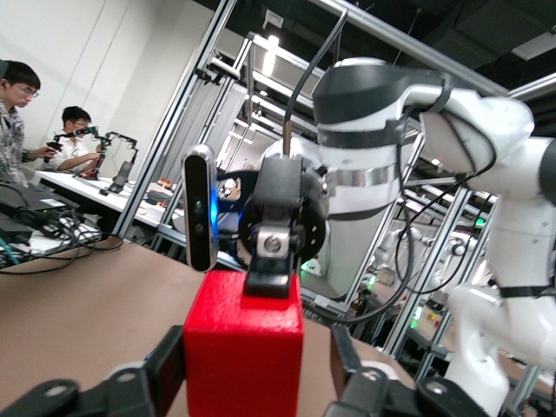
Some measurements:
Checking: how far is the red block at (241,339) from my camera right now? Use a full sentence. The scene depth at the red block at (241,339) is 14.2 centimeters.
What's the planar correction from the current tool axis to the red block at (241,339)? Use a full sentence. Lining up the fingers on the red block at (241,339) means moving them 0.6 centimeters left and 1.1 centimeters up.
